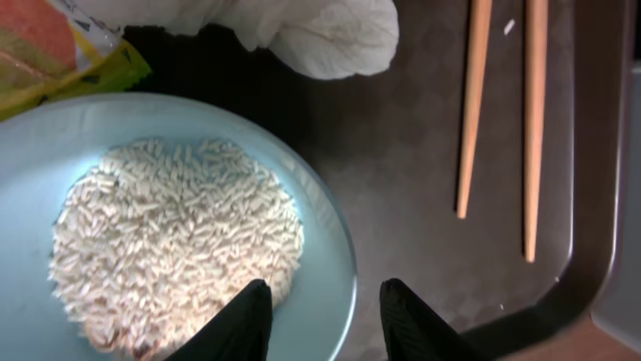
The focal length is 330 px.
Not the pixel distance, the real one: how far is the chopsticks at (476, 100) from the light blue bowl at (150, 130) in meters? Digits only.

0.132

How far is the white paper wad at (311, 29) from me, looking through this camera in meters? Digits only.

0.100

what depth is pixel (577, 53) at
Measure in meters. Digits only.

0.145

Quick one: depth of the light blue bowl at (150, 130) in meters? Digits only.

0.113

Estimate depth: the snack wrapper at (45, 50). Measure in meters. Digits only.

0.104

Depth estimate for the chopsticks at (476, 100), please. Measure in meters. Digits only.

0.142

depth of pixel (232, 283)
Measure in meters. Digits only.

0.130

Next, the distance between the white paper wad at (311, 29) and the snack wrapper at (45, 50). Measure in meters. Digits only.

0.086

